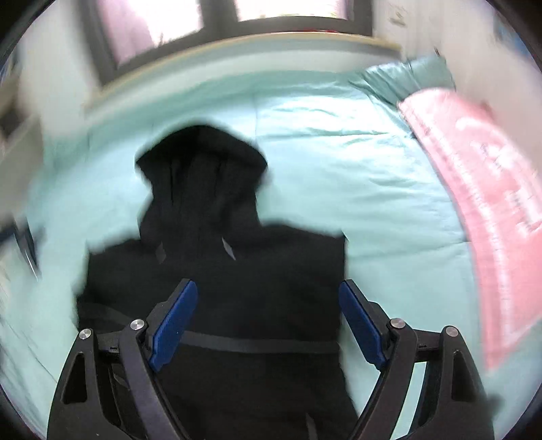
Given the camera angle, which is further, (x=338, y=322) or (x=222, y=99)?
(x=222, y=99)

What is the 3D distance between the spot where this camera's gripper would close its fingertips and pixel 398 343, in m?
0.09

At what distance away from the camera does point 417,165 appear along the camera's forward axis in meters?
0.37

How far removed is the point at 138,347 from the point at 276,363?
21.0cm

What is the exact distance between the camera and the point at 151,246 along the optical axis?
32.9cm

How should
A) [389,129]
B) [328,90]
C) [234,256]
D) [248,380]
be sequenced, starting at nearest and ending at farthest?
[248,380] → [234,256] → [389,129] → [328,90]

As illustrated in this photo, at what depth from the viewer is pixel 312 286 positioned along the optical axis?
0.888 ft

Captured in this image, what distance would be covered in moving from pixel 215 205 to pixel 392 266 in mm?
302

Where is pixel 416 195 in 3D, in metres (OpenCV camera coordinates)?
(0.285, -0.059, 0.331)

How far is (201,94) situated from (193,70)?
11.6 cm

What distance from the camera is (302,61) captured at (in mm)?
554

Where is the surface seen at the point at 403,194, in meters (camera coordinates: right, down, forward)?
(0.255, -0.061, 0.337)

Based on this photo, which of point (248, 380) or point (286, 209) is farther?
point (286, 209)

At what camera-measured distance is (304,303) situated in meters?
0.26

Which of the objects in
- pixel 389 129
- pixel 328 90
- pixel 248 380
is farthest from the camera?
pixel 328 90

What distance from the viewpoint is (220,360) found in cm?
22.2

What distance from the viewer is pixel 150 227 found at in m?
0.34

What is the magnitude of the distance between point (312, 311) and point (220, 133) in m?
0.34

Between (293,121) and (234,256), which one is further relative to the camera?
(293,121)

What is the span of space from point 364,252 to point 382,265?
36 millimetres

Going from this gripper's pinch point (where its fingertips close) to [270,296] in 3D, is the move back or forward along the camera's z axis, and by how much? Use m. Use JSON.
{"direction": "forward", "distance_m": 0.142}

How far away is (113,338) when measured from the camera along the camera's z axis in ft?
0.20

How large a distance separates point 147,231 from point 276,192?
251 millimetres

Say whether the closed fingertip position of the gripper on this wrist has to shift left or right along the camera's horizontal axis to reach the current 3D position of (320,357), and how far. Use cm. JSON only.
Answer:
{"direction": "right", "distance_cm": 6.1}

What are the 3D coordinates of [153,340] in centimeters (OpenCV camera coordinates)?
(-4.7, 4.6, 6.5)

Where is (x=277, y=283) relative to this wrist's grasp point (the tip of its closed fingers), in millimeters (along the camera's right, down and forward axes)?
(8, 42, 150)

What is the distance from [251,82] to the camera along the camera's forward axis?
0.57 m
